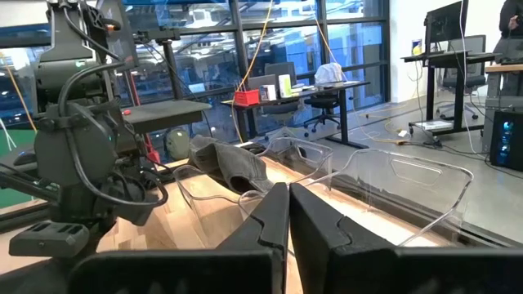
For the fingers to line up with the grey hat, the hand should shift 6.4 centimetres to the left.
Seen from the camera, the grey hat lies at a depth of 35.0 centimetres.
